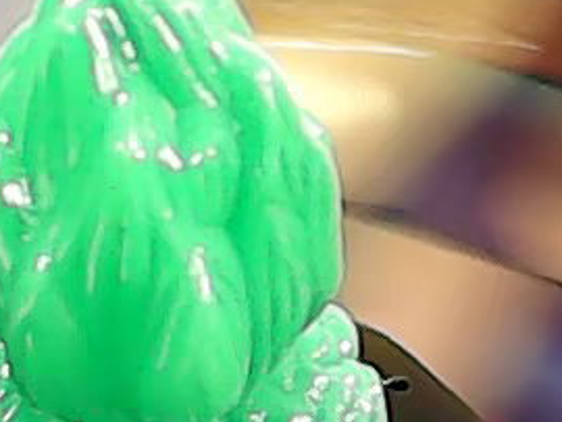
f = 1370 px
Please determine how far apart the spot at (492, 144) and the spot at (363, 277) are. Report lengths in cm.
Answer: 5 centimeters
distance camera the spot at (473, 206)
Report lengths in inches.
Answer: 15 inches
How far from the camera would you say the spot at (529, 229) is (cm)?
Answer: 39 centimeters
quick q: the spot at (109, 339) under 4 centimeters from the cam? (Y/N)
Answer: N
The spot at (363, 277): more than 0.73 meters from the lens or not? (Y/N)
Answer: N
